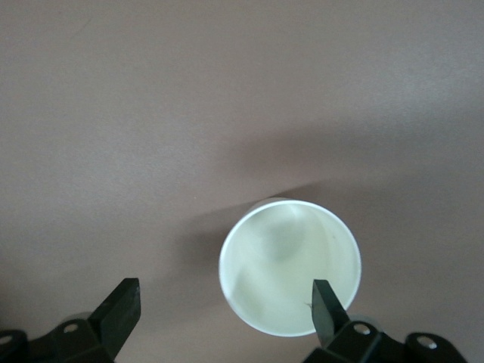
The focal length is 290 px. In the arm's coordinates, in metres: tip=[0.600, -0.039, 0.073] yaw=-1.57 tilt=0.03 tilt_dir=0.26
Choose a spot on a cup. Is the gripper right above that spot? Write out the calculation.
Cup: at (288, 242)
Going straight down, the gripper lands at: (226, 295)
Offset right in the picture: about 0.045 m
Offset up in the picture: about 0.010 m
Picture right, in the arm's axes = (cos(yaw), sin(yaw)) = (cos(-1.57), sin(-1.57)) = (0.001, -1.000)
Picture up, in the arm's axes = (-sin(yaw), cos(yaw)) = (1.000, 0.001)
Move = offset right * picture right + offset up * picture up = 0.045 * (0.001, -1.000) + 0.010 * (1.000, 0.001) = (0.010, -0.045) m
New position = tip + move = (0.600, -0.039) + (0.010, -0.045) = (0.610, -0.084) m
Length of the move = sqrt(0.010^2 + (-0.045)^2) = 0.046 m
Lined up (within 0.02 m)? 0.046 >= 0.02, so no
